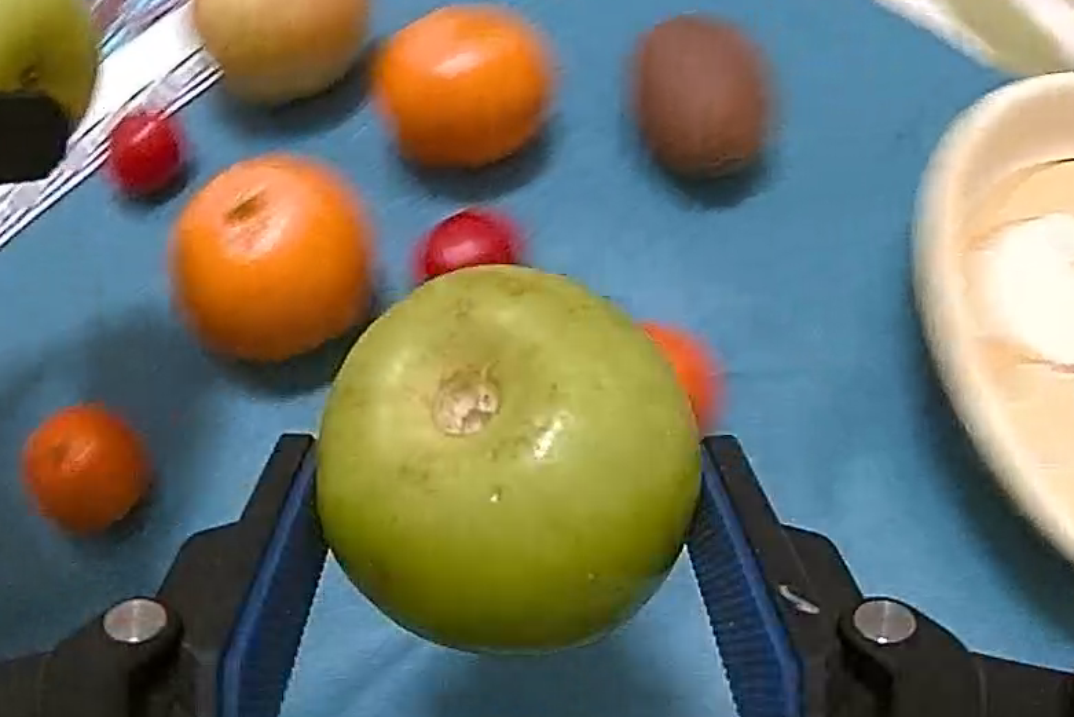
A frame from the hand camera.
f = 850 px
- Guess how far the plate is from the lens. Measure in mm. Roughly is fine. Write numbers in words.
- two hundred forty-nine millimetres
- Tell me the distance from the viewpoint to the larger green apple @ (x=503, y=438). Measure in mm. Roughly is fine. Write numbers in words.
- ninety-four millimetres
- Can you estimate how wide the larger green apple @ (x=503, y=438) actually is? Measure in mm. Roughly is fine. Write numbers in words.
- forty-seven millimetres
